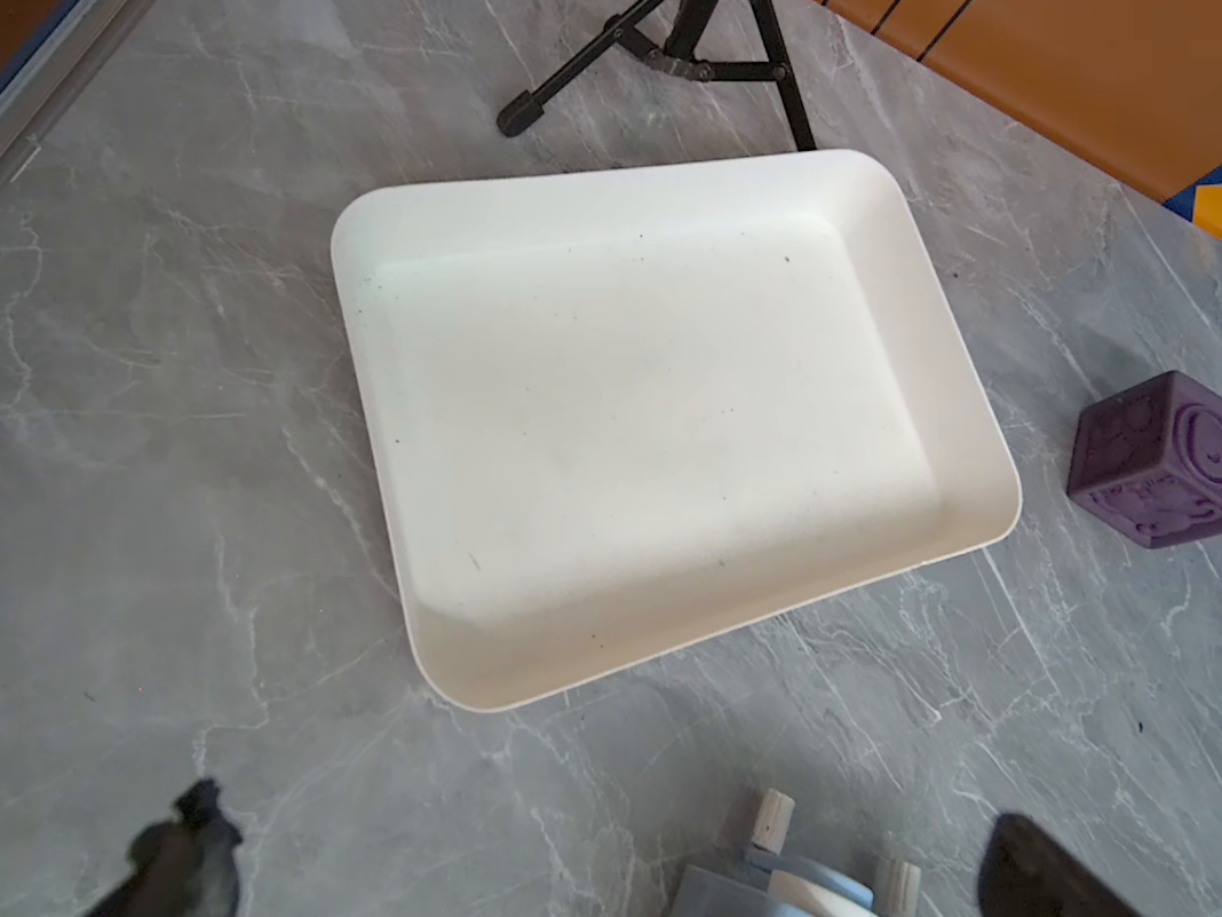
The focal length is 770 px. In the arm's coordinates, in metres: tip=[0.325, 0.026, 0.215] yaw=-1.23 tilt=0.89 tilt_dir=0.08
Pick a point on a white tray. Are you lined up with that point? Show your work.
White tray: pixel (681, 421)
Spot straight below the gripper: (445, 791)
Error right in the image ≈ 0.093 m
Error up in the image ≈ 0.142 m
Image right, in the arm's axes = (cos(yaw), sin(yaw)) = (cos(-1.23), sin(-1.23)) = (0.334, -0.942)
Image up, in the arm's axes = (-sin(yaw), cos(yaw)) = (0.942, 0.334)
Move = error right · image right + error up · image up = 0.093 · (0.334, -0.942) + 0.142 · (0.942, 0.334) = (0.165, -0.040) m
Target = tip + move = (0.325, 0.026) + (0.165, -0.040) = (0.490, -0.014) m
Distance to move = √(0.165² + (-0.040)²) = 0.170 m
Lined up (within 0.02 m)? 0.170 ≥ 0.02, so no
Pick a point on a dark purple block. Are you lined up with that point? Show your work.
Dark purple block: pixel (1161, 474)
Spot straight below the gripper: (445, 791)
Error right in the image ≈ 0.318 m
Error up in the image ≈ 0.125 m
Image right, in the arm's axes = (cos(yaw), sin(yaw)) = (cos(-1.23), sin(-1.23)) = (0.334, -0.942)
Image up, in the arm's axes = (-sin(yaw), cos(yaw)) = (0.942, 0.334)
Move = error right · image right + error up · image up = 0.318 · (0.334, -0.942) + 0.125 · (0.942, 0.334) = (0.224, -0.258) m
Target = tip + move = (0.325, 0.026) + (0.224, -0.258) = (0.549, -0.232) m
Distance to move = √(0.224² + (-0.258)²) = 0.342 m
Lined up (within 0.02 m)? 0.342 ≥ 0.02, so no
